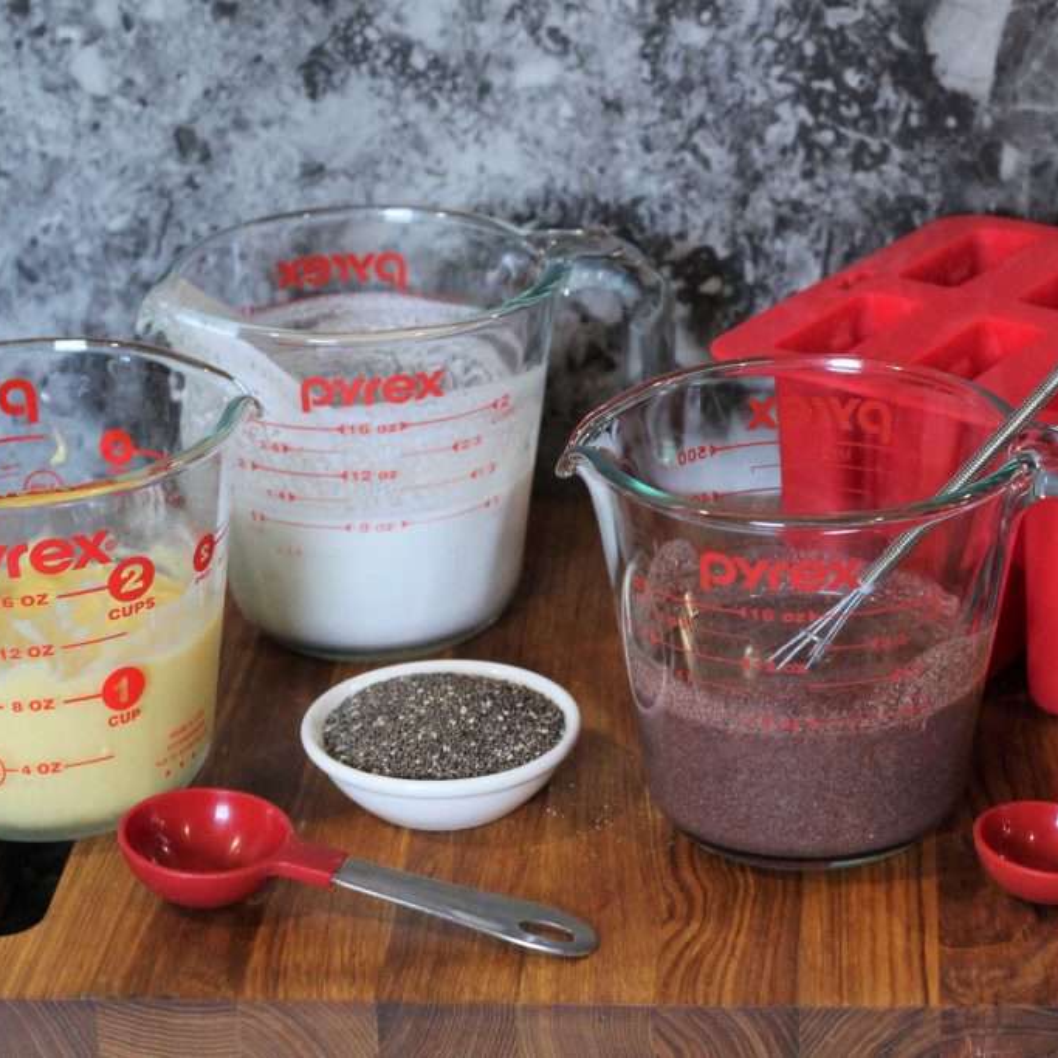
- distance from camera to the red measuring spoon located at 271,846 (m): 0.90
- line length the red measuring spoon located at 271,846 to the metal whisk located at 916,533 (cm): 22
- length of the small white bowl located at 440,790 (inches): 3
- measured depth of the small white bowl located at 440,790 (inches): 35
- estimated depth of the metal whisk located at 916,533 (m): 0.84
